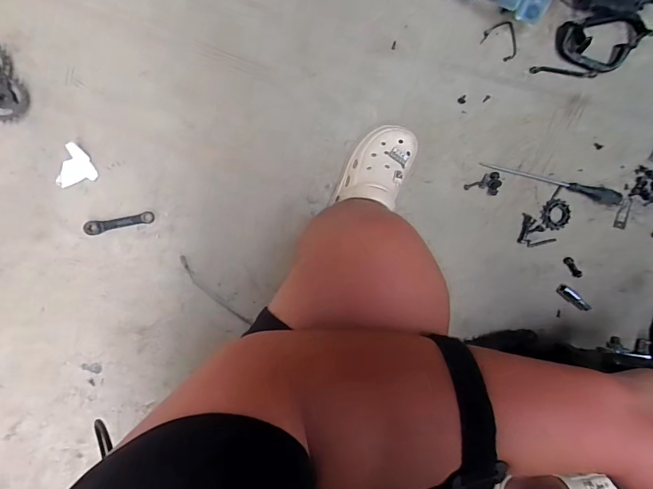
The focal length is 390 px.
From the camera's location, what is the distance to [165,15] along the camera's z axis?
0.727m

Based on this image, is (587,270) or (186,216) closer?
(186,216)

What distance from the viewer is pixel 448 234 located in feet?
2.700

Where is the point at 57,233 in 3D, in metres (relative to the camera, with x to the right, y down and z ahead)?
(-0.520, -0.022, 0.759)

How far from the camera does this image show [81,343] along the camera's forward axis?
2.573ft

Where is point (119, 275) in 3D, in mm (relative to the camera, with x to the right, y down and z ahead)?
(-406, 61, 772)

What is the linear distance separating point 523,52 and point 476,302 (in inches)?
20.28

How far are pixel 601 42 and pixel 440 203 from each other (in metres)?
0.454

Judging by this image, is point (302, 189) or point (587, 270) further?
point (587, 270)

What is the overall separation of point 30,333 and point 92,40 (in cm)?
57.8

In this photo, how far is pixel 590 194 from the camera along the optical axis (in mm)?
813

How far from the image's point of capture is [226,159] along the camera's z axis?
777 millimetres

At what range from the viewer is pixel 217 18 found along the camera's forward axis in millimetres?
720

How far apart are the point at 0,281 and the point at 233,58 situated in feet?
2.035

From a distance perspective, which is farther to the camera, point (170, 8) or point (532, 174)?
point (532, 174)

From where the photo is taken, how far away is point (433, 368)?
0.223 m

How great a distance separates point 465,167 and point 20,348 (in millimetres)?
960

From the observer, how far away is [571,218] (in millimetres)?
828

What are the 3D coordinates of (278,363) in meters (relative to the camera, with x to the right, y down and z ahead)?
(-0.025, 0.061, 0.202)

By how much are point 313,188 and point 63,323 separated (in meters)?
0.563

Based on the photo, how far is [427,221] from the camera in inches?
32.42
